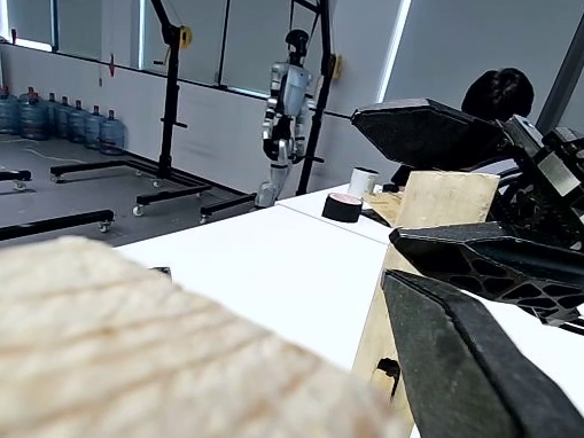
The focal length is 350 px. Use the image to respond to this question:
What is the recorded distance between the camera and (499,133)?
0.537ft

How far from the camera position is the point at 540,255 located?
120 millimetres

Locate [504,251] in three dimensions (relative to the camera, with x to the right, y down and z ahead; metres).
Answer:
(0.071, 0.011, 0.117)

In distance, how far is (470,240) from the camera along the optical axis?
11.9 cm

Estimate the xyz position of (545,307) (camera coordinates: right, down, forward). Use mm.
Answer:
(98, 35, 135)

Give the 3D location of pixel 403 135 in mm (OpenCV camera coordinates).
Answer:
(52, -38, 167)

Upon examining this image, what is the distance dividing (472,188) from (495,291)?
0.138ft

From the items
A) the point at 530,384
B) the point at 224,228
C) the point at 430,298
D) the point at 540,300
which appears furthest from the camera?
the point at 224,228

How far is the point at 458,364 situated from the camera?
61 millimetres

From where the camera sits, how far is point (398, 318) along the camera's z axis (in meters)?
0.090

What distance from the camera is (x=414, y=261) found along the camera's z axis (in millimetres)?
122

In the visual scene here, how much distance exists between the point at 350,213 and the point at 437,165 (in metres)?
0.645

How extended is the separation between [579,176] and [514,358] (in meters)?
0.112

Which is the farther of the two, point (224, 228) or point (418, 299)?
point (224, 228)

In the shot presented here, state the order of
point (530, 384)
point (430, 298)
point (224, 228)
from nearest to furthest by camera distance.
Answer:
point (530, 384) → point (430, 298) → point (224, 228)

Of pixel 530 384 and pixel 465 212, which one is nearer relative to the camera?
pixel 530 384

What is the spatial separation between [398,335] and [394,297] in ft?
0.034

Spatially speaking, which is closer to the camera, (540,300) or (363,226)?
(540,300)

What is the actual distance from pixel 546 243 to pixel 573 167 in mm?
39

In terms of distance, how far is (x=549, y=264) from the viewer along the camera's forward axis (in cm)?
12.1

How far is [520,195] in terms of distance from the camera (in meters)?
0.151

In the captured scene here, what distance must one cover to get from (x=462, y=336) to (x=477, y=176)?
3.99 inches

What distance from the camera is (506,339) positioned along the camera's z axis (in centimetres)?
6.4
